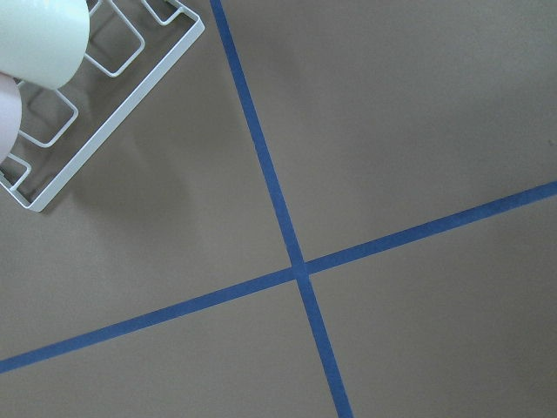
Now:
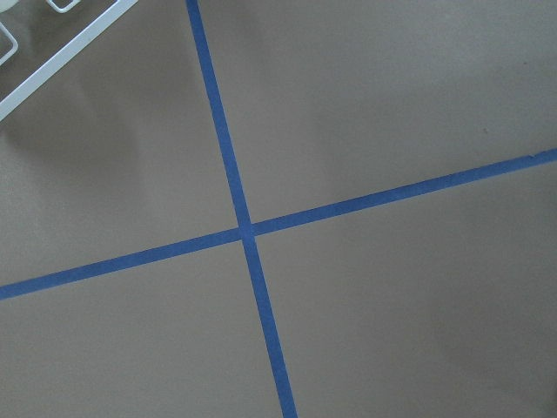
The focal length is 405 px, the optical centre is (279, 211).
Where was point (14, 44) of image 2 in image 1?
[75, 111]
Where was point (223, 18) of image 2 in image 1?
[261, 61]
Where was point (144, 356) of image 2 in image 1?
[208, 402]
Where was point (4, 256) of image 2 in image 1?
[76, 308]
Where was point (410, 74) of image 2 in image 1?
[458, 92]
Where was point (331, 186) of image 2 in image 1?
[384, 217]
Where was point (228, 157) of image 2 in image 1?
[276, 196]
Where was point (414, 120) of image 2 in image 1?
[468, 140]
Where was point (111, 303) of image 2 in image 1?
[174, 349]
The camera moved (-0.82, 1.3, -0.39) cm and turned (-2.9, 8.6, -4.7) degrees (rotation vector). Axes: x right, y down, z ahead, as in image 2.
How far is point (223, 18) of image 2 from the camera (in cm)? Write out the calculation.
In image 1: (261, 61)
Lens distortion: small
Corrected for the turn = (261, 61) rotated by (2.9, -8.6, 4.7) degrees = (212, 31)
Disparity in y = 31 - 18 = 13 px
Pixels from centre = 31 - 211 = -180 px
Depth = (focal length · move down - pixels from centre · move ahead) / disparity = (405 · 1.3 - (-180) · (-0.39)) / 13 = (526.5 - 70.2) / 13 = 456.3 / 13 = 35.1 cm
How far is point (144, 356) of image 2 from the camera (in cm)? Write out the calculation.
In image 1: (208, 402)
Lens distortion: small
Corrected for the turn = (208, 402) rotated by (2.9, -8.6, 4.7) degrees = (130, 376)
Disparity in y = 376 - 356 = 20 px
Pixels from centre = 376 - 211 = 165 px
Depth = (focal length · move down - pixels from centre · move ahead) / disparity = (405 · 1.3 - 165 · (-0.39)) / 20 = (526.5 - (-64.35)) / 20 = 590.85 / 20 = 29.5 cm
